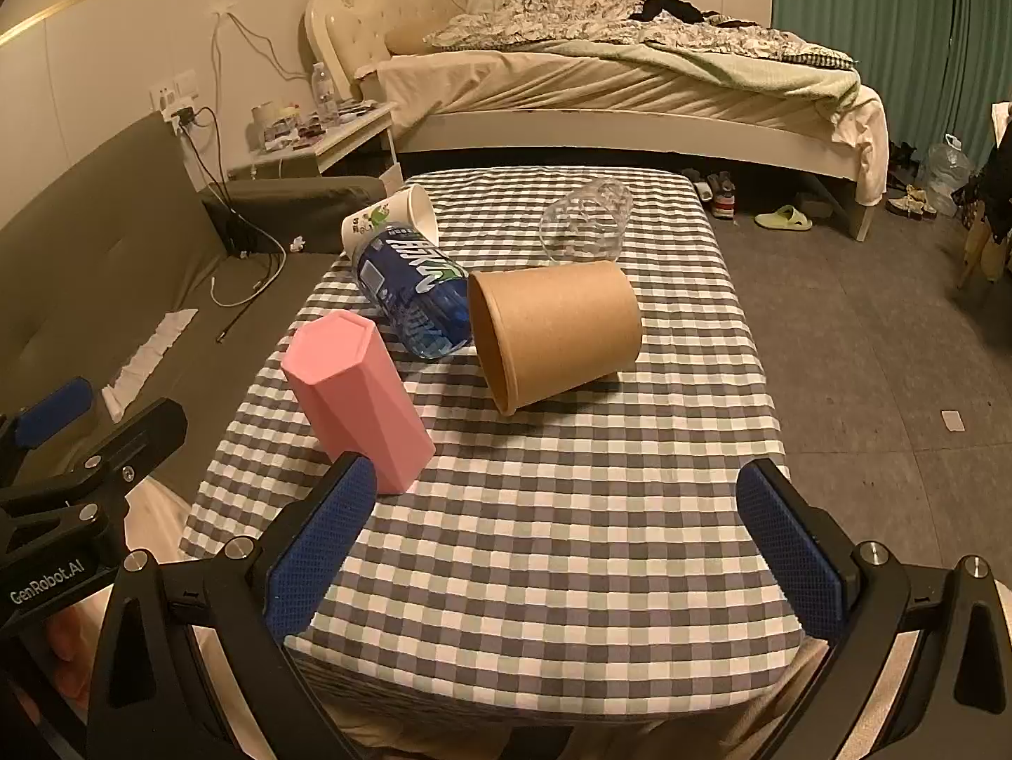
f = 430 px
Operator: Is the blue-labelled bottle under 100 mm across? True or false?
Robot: true
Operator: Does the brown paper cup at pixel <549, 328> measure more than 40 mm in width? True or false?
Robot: true
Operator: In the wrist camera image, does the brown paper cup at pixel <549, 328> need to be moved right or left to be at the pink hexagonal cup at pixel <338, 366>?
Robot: left
